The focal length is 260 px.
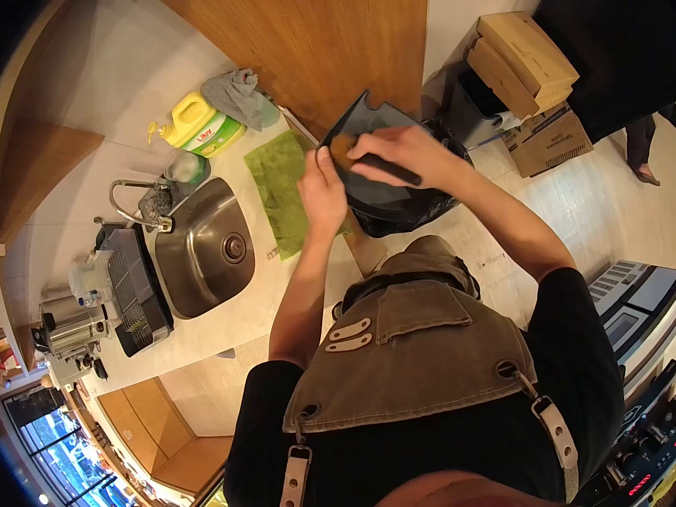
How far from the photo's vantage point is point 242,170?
0.644m

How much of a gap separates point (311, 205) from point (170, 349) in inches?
32.38

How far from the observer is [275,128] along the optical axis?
0.607 metres

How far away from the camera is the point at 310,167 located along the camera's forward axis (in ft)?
1.214

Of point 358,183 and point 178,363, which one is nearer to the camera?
point 358,183

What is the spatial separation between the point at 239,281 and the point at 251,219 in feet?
1.265

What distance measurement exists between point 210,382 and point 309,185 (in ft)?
7.189

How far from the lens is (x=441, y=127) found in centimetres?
84.8

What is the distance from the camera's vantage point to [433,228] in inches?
55.75

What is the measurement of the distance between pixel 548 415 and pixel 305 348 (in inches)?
13.68

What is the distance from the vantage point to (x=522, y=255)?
0.318 metres

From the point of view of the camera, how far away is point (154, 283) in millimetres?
749

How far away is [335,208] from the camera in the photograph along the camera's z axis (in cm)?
38.2

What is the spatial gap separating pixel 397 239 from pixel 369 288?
3.447 feet

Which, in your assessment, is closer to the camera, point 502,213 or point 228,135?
point 502,213

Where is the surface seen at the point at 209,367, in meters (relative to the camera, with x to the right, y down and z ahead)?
(-1.063, 0.922, 1.789)

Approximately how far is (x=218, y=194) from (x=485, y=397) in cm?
90.9

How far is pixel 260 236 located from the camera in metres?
0.641

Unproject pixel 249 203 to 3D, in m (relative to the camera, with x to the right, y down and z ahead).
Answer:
(-0.232, -0.128, 0.642)

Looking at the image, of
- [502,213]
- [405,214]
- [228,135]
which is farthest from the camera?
[228,135]

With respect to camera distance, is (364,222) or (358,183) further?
(364,222)

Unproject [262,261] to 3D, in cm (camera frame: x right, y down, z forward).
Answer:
(-19.2, 1.9, 64.1)

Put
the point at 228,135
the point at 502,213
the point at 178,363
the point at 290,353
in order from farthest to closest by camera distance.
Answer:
the point at 178,363 → the point at 228,135 → the point at 290,353 → the point at 502,213
